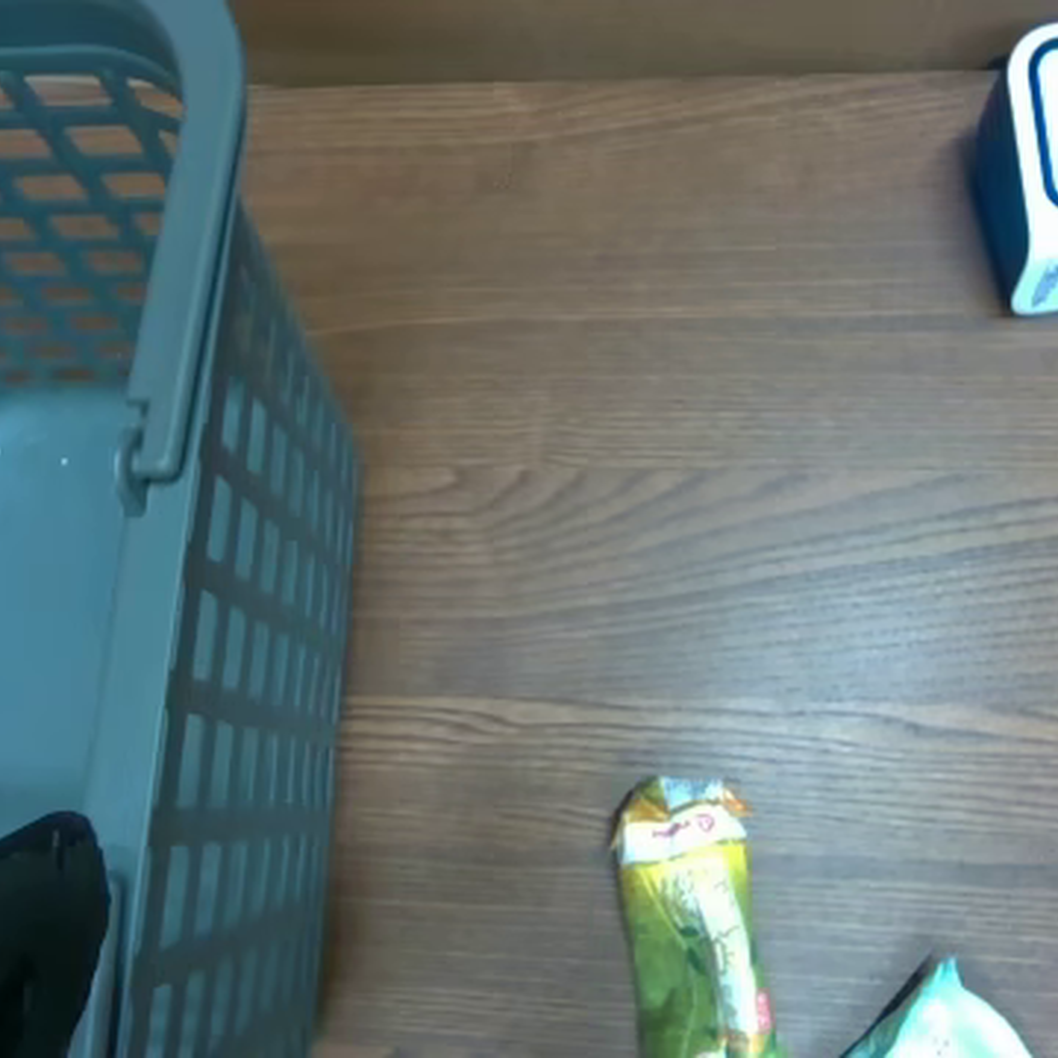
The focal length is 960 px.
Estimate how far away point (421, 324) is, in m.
0.55
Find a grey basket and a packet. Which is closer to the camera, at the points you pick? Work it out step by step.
Grey basket: at (4, 459), depth ≈ 52.9 cm
Packet: at (700, 994), depth ≈ 40.8 cm
Comparison: 40.8 < 52.9
Closer to the camera: packet
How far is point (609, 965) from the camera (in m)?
0.45
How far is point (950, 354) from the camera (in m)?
0.52
